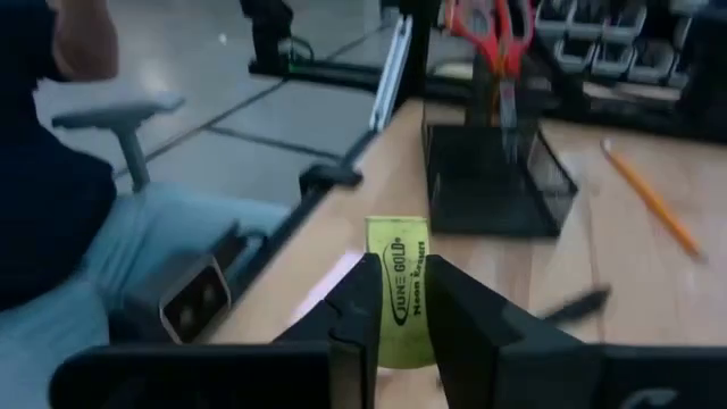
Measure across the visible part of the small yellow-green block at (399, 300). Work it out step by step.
Physical size ≈ 4.6 cm
Endpoints: (396, 216), (403, 368)
Size in pixels = √((403 - 396)² + (368 - 216)²) = 152 px
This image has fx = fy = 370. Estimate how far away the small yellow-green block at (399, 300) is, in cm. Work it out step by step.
Depth = focal length × physical size / size in pixels = 370 × 4.6 / 152 = 11.2 cm
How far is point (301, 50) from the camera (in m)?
0.612
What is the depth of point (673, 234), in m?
0.303
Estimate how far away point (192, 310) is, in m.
0.210
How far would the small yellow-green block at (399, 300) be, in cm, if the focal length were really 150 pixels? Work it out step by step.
Depth = focal length × physical size / size in pixels = 150 × 4.6 / 152 = 4.5 cm
